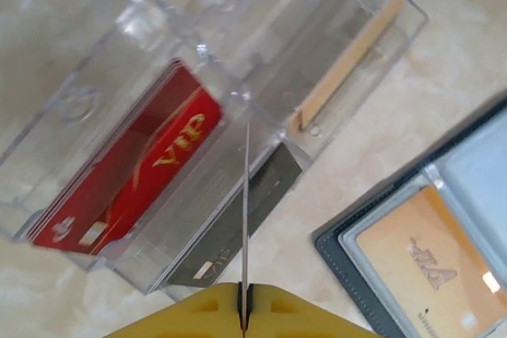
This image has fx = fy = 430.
How wide does the hand have to open to take the orange-gold credit card near (417,246)? Give it in cm. Format: JSON

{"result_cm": 5.4}

what length is the orange-gold credit card near (417,246)
Give it in cm. Format: JSON

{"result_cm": 8.7}

Compute the depth of the orange-gold credit card near (417,246) in camera coordinates. Give it in cm. Format: JSON

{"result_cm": 24.1}

How far from the camera would you say the red card near (107,197) is? Give it in cm. Format: JSON

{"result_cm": 16.8}

